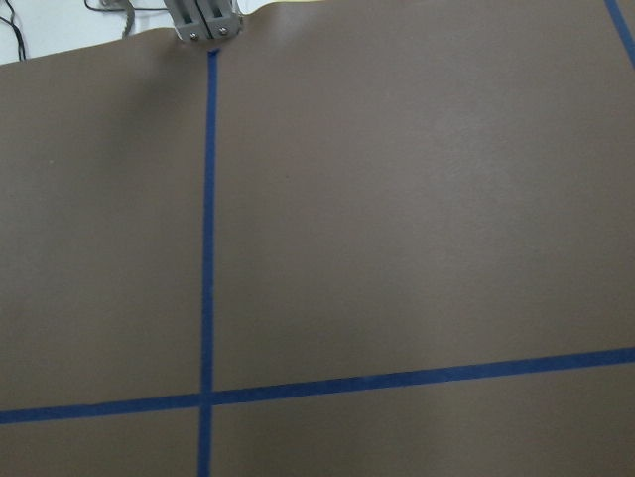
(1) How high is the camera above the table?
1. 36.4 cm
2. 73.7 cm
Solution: 1. 36.4 cm
